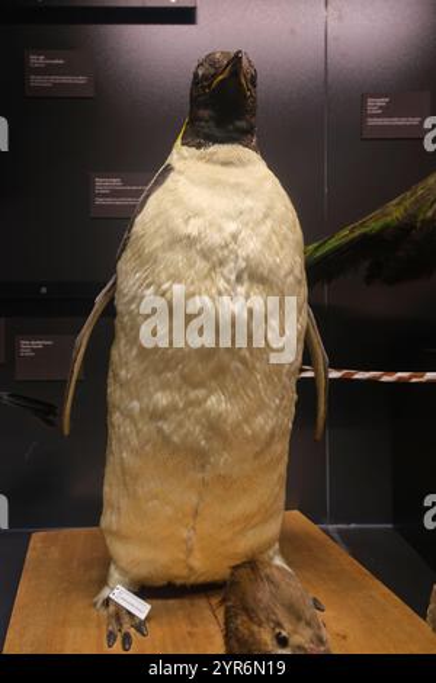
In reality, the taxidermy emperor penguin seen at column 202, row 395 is 1.3 ft wide.
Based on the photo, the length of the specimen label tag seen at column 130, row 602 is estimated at 0.2 ft.
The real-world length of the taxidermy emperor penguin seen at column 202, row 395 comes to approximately 3.0 ft.
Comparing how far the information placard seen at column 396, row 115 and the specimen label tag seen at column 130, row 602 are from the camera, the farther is the information placard.
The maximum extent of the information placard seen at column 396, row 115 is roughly 0.4 ft.
